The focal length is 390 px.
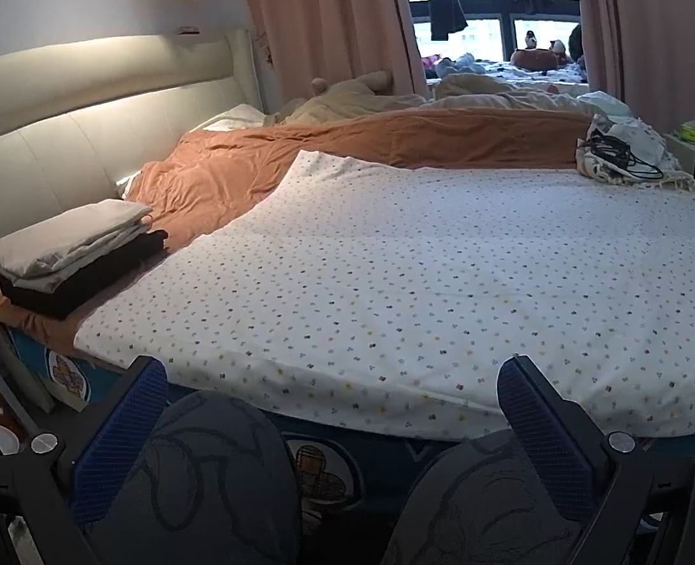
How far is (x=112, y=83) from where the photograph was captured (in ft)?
3.821

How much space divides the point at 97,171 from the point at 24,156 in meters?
0.277

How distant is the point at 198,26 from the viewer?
166.9 centimetres

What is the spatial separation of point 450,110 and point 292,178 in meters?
0.501

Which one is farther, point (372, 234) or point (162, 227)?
point (162, 227)

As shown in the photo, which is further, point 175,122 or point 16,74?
point 175,122

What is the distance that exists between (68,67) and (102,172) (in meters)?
0.412

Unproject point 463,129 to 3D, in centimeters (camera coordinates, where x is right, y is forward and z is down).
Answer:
(33.2, 104.1, -42.6)

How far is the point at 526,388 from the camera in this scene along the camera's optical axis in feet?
0.320

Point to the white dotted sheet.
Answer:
(465,275)

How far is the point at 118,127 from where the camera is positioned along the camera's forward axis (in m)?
1.177

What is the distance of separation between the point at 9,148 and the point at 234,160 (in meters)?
0.723

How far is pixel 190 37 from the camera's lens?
152.6 centimetres

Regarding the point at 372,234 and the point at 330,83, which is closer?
the point at 372,234

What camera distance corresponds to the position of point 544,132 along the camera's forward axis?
38.83 inches

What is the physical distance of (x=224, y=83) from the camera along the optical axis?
177.1cm

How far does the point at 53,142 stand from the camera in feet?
3.066

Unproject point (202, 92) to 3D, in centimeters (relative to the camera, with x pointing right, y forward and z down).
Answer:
(-66.6, 160.0, -86.3)
